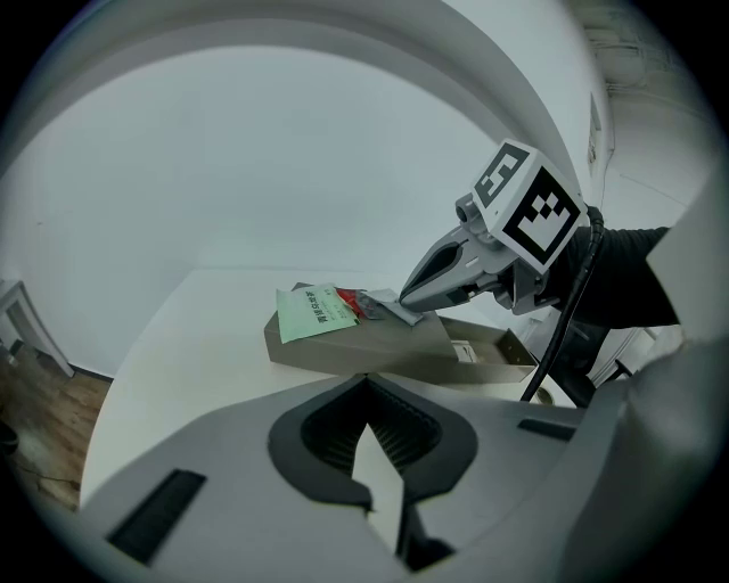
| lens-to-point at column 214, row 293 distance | 29.0 cm |
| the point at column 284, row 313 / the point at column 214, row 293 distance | 23.9 cm |
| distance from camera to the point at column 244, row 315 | 26.6 cm |
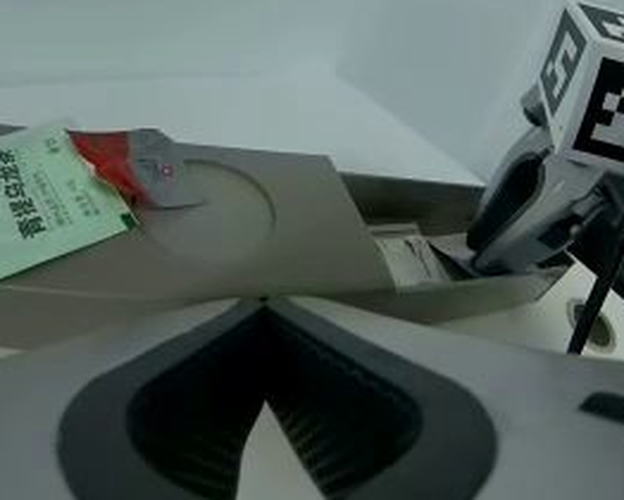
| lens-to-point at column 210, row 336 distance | 9.0 cm |
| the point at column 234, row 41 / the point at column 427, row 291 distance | 39.8 cm |
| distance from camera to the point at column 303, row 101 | 46.5 cm |
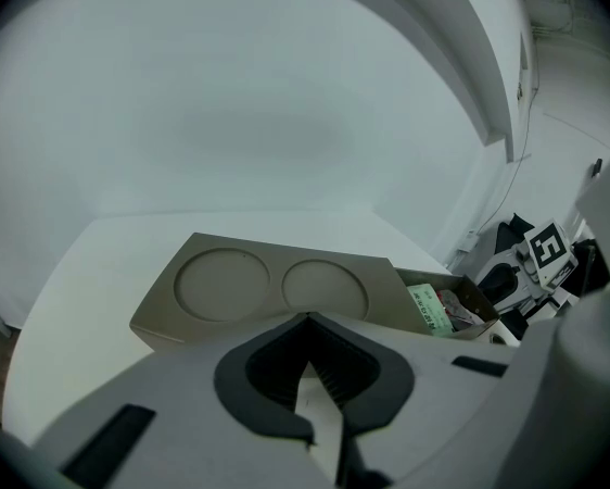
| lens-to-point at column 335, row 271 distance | 17.0 cm |
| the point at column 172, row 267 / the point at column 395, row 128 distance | 59.5 cm |
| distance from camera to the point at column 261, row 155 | 31.4 cm |
